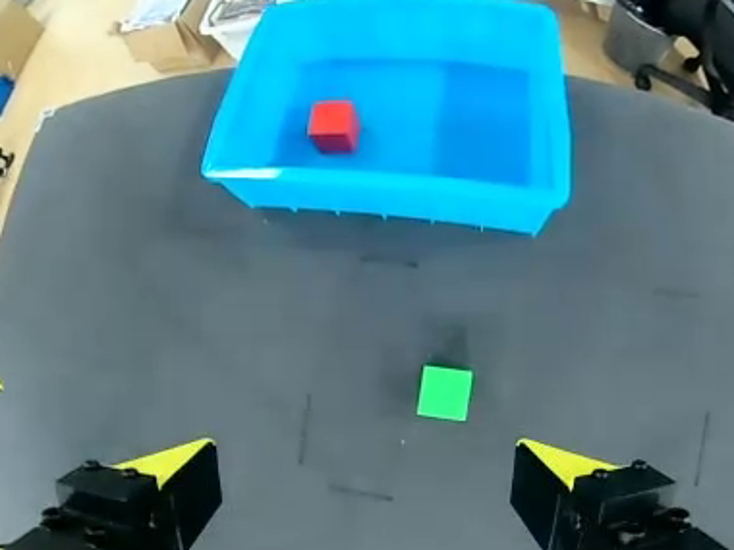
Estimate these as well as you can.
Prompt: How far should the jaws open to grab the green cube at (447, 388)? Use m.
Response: ~0.030 meters

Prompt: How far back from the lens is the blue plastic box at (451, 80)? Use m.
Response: ~0.293 meters

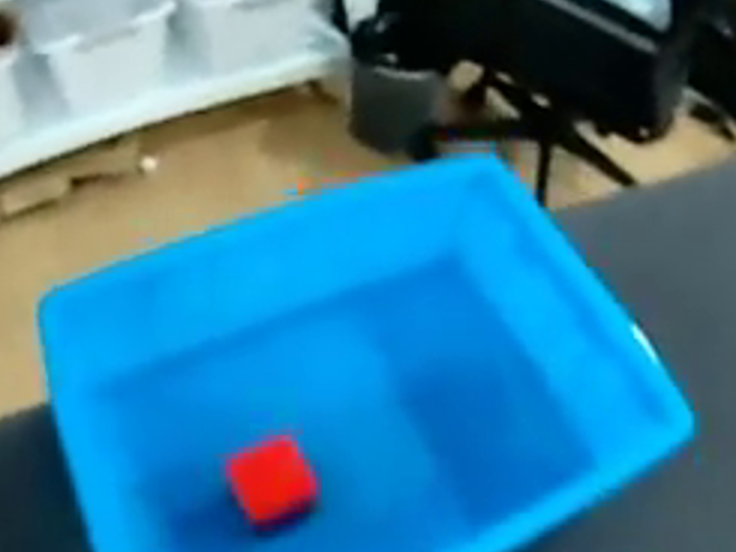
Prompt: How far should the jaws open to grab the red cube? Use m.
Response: ~0.032 meters

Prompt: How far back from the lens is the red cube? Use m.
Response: ~0.249 meters

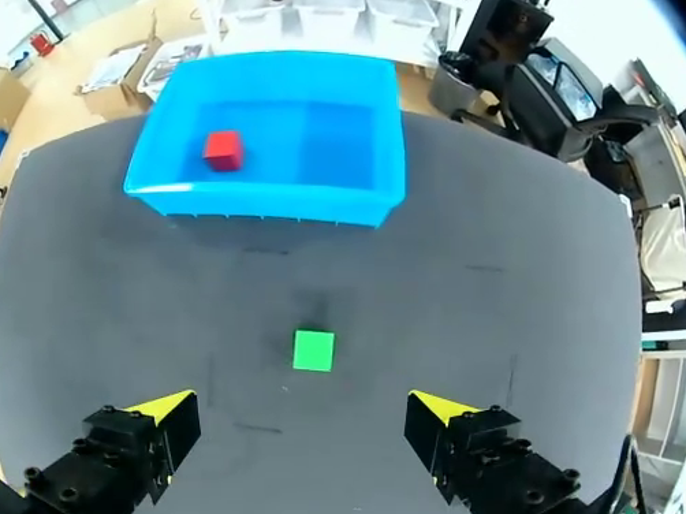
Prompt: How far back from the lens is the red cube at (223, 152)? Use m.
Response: ~0.234 meters

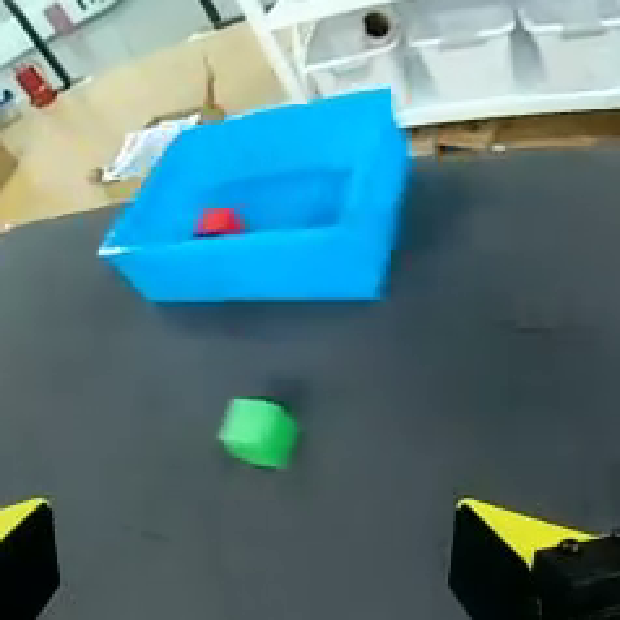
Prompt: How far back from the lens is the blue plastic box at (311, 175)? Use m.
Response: ~0.500 meters

